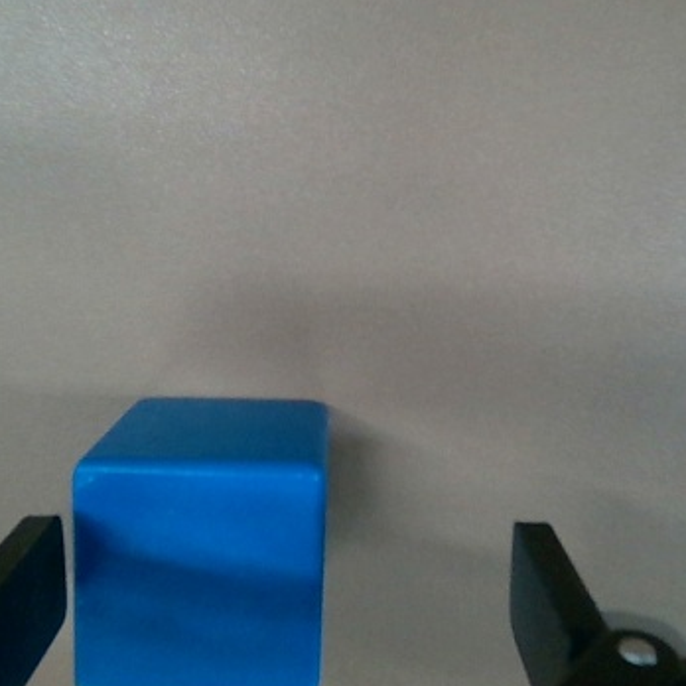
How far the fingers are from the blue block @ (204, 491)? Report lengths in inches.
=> 1.1
